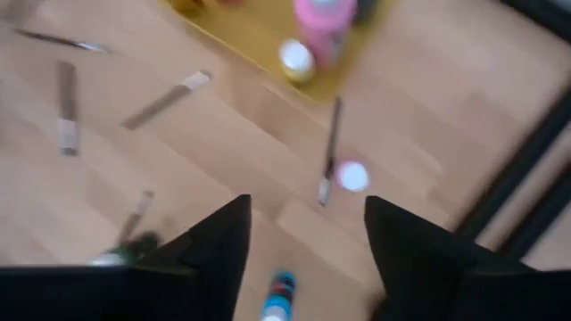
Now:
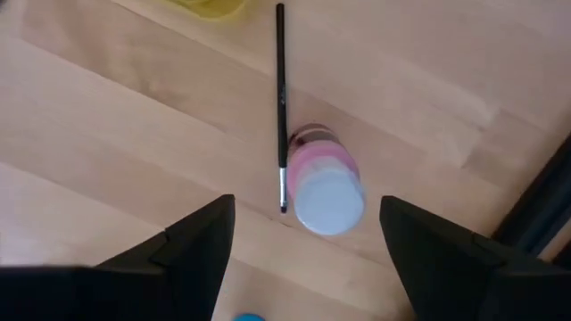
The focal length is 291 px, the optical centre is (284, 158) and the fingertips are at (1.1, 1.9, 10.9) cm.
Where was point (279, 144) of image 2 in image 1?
[325, 165]
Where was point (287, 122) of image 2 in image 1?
[333, 156]
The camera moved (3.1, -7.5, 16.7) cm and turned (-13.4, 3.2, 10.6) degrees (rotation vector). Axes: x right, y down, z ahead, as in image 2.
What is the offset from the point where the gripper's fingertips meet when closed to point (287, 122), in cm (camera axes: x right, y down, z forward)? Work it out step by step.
In image 1: (333, 156)
Lens distortion: small
With the camera's turn undone = (333, 156) rotated by (13.4, -3.2, -10.6) degrees = (310, 79)
Parallax in y = 79 - 122 = -43 px
Pixels from centre = 79 - 158 = -79 px
Depth = (focal length · move down - pixels from centre · move ahead) / parallax = (291 · (-7.5) - (-79) · 16.7) / (-43) = (-2182.5 - (-1319.3)) / (-43) = -863.2 / (-43) = 20.1 cm
Right of the camera = (x - centre x) · depth / focal length = (287 - 284) · 20.1 / 291 = 0.2 cm
Down from the camera = (y - centre y) · depth / focal length = (122 - 158) · 20.1 / 291 = -2.5 cm
Offset = (right, down, depth) - fingertips = (0.2, -2.5, 20.1) - (1.1, 1.9, 10.9) = (-0.9, -4.4, 9.2) cm
Between the fingers? no
